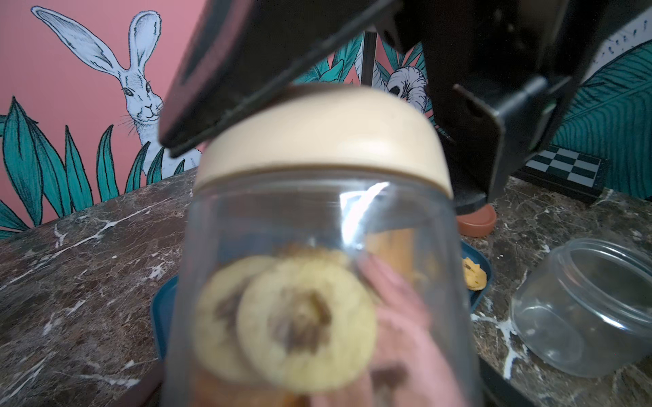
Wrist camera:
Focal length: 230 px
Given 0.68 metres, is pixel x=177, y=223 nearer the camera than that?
yes

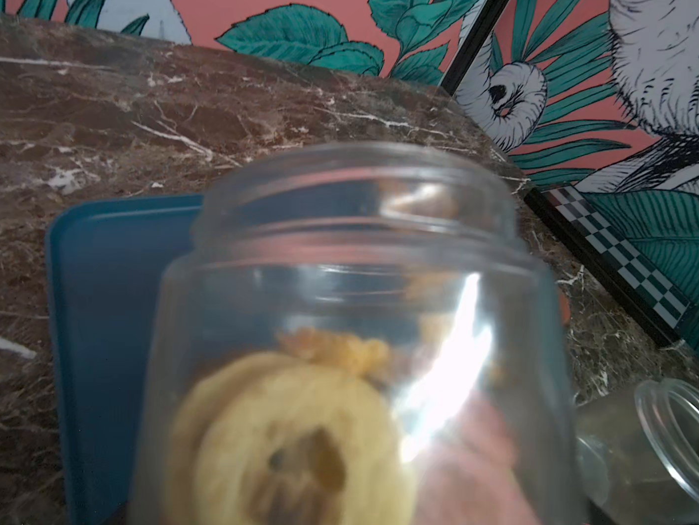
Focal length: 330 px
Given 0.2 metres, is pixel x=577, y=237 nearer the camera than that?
no

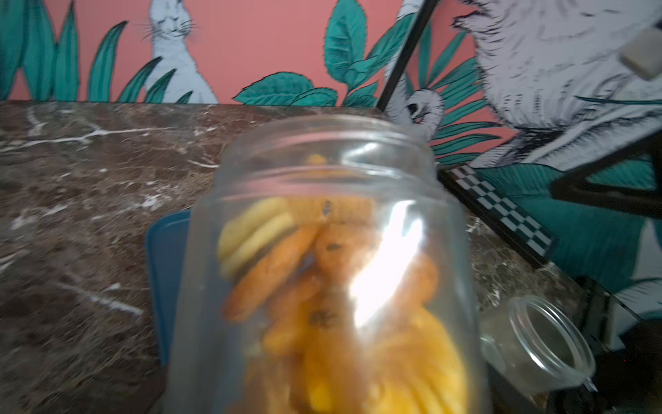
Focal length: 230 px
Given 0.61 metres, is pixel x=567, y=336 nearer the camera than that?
yes

